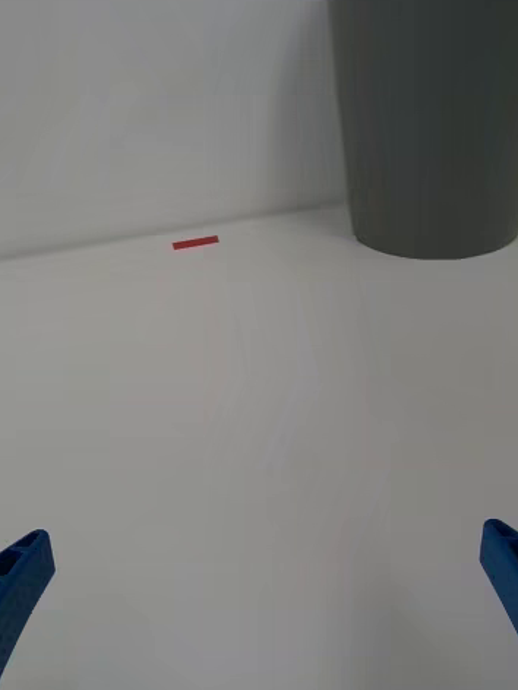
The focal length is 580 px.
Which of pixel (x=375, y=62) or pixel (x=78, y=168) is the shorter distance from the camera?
Pixel (x=375, y=62) is closest.

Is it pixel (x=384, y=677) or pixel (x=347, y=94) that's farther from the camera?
It's pixel (x=347, y=94).

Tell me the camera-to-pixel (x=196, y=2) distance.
Around 51.3 centimeters.

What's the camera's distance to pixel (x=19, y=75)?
Maybe 51.7 centimeters.

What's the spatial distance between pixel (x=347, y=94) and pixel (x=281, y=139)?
Estimated: 12.0 centimeters.

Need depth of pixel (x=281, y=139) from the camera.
58.3 centimeters or so.

